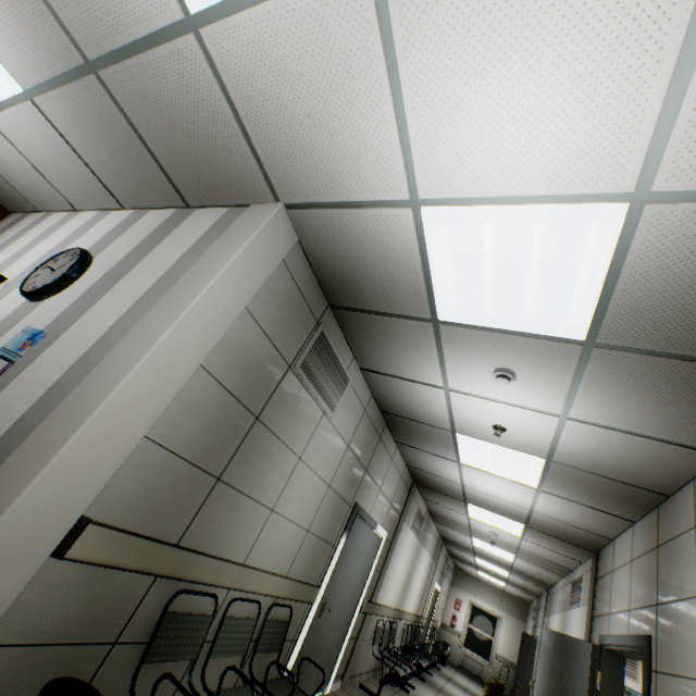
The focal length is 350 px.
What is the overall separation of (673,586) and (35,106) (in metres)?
6.41

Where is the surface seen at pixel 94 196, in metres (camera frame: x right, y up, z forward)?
(-2.54, 1.52, 3.48)

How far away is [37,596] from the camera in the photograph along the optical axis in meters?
1.59

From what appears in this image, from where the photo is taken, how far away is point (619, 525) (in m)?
4.21

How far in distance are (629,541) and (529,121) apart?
4870 mm

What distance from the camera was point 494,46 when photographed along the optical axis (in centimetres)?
130

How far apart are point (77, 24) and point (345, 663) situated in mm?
7644

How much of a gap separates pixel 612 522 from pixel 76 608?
527 cm

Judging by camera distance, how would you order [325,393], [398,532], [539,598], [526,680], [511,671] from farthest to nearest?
[511,671] > [539,598] > [526,680] > [398,532] > [325,393]

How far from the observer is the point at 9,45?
237 centimetres

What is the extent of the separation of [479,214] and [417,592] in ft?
33.6

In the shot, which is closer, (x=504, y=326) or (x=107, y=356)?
(x=107, y=356)

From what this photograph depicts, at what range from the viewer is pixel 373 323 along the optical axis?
3.09 meters

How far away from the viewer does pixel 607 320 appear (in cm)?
201

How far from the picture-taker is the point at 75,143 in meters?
2.91

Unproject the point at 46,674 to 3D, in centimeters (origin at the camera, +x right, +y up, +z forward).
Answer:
(-146, -158, 168)

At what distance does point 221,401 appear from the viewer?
2.31 metres

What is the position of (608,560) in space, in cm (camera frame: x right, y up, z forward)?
(353, -289, 472)

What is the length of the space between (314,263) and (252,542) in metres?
2.33

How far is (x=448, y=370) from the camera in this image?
3160 mm

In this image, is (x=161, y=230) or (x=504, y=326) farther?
(x=161, y=230)

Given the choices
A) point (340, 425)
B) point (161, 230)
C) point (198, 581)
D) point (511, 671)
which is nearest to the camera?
point (198, 581)

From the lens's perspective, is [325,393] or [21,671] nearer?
[21,671]
